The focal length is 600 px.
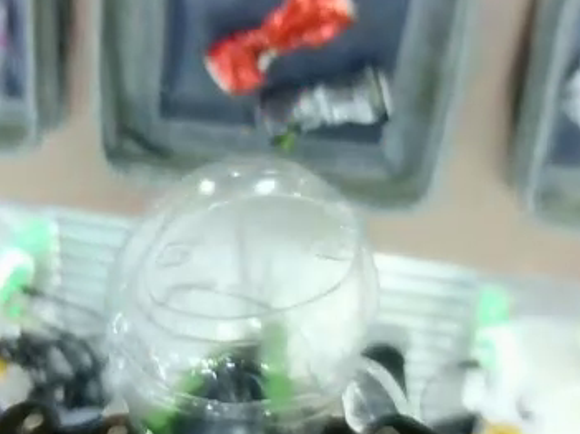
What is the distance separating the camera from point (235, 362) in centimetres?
9.9

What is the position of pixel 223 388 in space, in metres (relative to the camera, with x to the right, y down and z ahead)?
(-0.011, 0.028, 0.097)

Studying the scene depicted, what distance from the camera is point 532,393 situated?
697 mm

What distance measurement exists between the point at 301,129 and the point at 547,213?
0.233 meters

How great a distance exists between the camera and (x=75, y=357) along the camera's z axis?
2.947 ft

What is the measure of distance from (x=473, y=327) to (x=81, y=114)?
23.53 inches

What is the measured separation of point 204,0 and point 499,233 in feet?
1.210

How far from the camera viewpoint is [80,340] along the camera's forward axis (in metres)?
0.879

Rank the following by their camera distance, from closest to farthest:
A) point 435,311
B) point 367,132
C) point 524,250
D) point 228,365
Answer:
point 228,365 < point 367,132 < point 524,250 < point 435,311

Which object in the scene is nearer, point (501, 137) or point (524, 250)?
point (501, 137)

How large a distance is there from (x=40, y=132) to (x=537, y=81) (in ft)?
1.392

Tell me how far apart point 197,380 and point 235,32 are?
0.451 metres

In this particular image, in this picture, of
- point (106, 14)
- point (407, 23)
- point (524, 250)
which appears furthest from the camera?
point (524, 250)

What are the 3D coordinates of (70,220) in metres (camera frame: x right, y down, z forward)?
(-0.294, 0.005, 0.777)

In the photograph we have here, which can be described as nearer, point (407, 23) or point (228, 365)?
point (228, 365)

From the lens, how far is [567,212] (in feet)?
1.715

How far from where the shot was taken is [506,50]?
508 mm

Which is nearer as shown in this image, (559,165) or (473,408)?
(559,165)

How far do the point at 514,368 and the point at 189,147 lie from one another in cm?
50.9

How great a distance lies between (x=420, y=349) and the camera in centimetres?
86.9

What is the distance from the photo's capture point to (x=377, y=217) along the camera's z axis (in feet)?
1.963

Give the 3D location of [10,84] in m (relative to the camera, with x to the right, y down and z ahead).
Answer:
(-0.270, -0.129, 0.537)

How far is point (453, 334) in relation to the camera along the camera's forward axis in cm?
85.0
